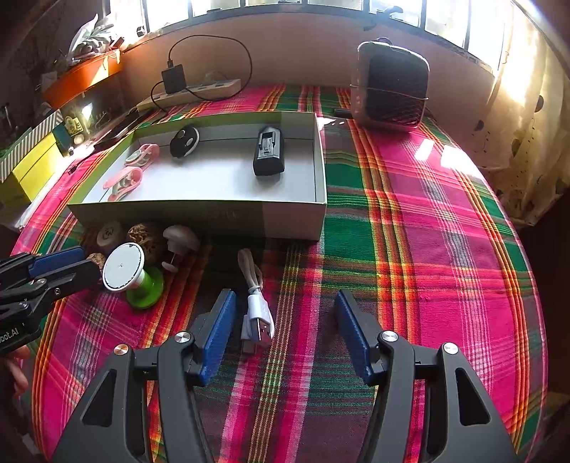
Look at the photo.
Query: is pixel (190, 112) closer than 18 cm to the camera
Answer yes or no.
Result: no
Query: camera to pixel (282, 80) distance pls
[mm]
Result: 424 mm
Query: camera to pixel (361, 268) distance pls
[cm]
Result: 13.6 cm
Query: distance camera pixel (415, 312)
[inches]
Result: 4.5 in
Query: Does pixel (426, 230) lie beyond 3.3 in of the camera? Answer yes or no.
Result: yes
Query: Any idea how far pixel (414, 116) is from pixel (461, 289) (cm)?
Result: 24.6 cm
